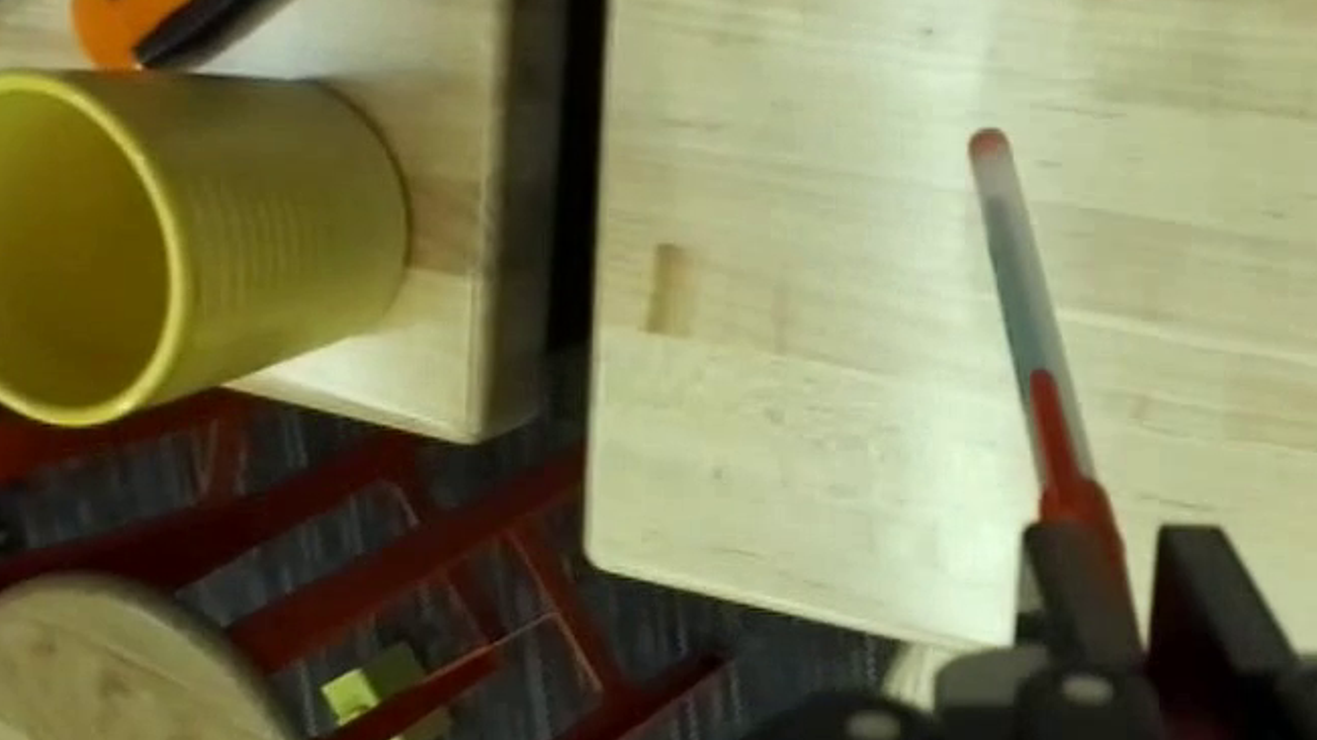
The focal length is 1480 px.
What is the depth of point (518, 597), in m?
1.61
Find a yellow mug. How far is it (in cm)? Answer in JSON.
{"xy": [243, 267], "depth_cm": 37.7}
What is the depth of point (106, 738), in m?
0.98
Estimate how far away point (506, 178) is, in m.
0.44
